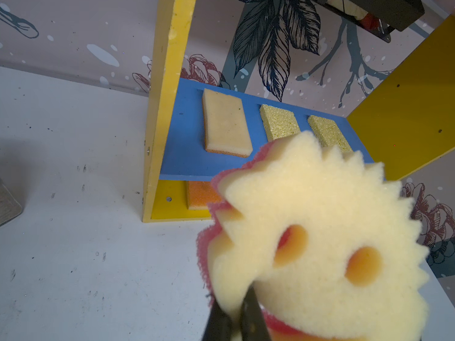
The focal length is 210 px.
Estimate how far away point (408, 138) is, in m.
0.43
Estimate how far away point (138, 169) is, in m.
0.40
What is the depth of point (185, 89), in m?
0.36
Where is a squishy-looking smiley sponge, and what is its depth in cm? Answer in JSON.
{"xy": [336, 278], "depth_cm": 8.3}
